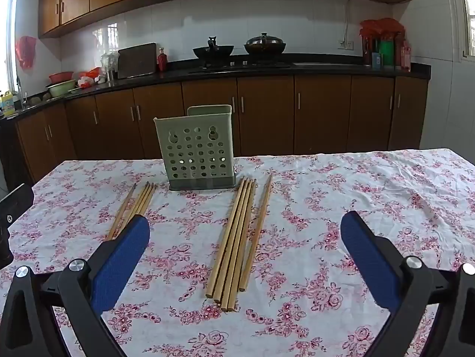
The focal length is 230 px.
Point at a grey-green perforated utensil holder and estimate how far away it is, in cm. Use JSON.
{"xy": [195, 143], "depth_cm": 38.1}
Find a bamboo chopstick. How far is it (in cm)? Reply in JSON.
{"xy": [245, 276], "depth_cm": 23.6}
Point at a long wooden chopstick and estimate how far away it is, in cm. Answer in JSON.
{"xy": [226, 293], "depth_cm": 21.4}
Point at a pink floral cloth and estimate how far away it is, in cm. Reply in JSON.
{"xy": [307, 320], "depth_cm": 17.6}
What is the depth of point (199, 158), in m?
0.39
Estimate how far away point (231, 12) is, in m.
1.75
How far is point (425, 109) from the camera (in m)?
1.45
